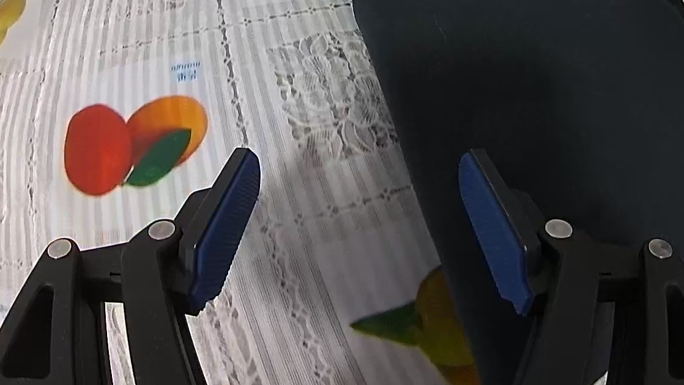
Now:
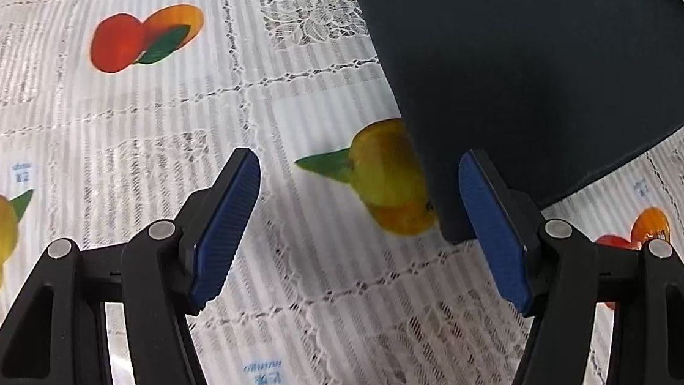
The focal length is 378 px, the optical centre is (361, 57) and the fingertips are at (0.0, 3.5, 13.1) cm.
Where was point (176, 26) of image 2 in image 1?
[172, 129]
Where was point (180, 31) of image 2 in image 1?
[179, 138]
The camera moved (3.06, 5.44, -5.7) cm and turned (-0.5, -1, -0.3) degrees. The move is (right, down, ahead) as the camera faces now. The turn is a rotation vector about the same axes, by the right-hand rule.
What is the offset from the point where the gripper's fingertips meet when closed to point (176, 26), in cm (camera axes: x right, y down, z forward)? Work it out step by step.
Same point in image 1: (172, 129)
Lens distortion: too large to triangulate
Depth by eye ≈ 22.8 cm
Right of the camera ≈ -12.2 cm
Down from the camera ≈ -2.1 cm
From the fingertips = (right, down, depth) - fingertips = (-12.2, -2.1, 22.8) - (0.0, 3.5, 13.1) = (-12.2, -5.6, 9.7) cm
Is that point where the fingertips would close? no
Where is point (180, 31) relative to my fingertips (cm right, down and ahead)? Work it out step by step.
Same point in image 1: (179, 138)
Lens distortion: too large to triangulate
Depth by eye ≈ 22.5 cm
Right of the camera ≈ -11.7 cm
Down from the camera ≈ -1.7 cm
From the fingertips = (right, down, depth) - fingertips = (-11.7, -1.7, 22.5) - (0.0, 3.5, 13.1) = (-11.7, -5.2, 9.4) cm
Is that point where the fingertips would close? no
